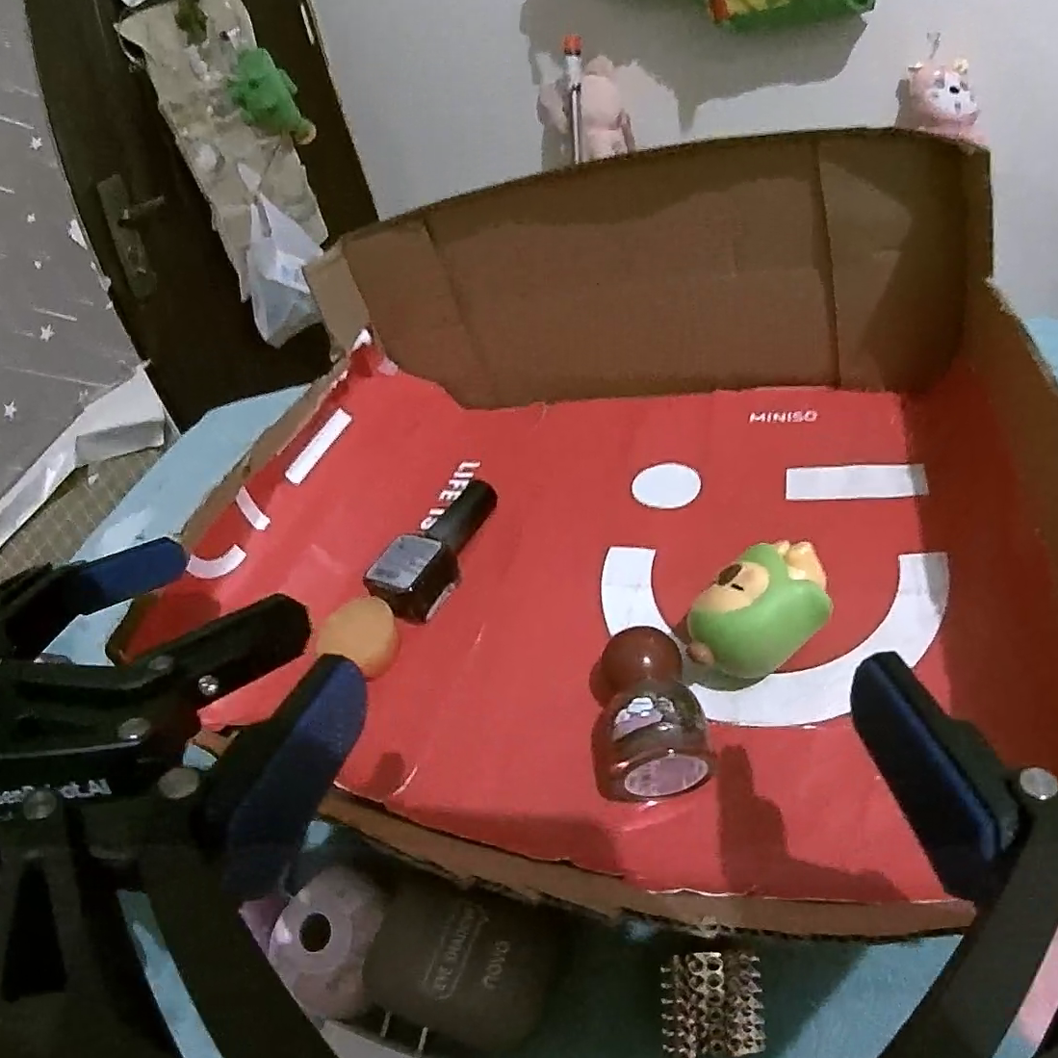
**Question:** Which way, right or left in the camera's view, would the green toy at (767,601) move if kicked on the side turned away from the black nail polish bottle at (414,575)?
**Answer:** Left

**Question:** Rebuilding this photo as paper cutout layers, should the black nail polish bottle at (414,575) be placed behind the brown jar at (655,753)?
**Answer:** Yes

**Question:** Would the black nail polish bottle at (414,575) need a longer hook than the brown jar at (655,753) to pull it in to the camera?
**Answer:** Yes

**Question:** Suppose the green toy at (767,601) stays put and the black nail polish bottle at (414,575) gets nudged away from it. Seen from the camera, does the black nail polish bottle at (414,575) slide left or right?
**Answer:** Left

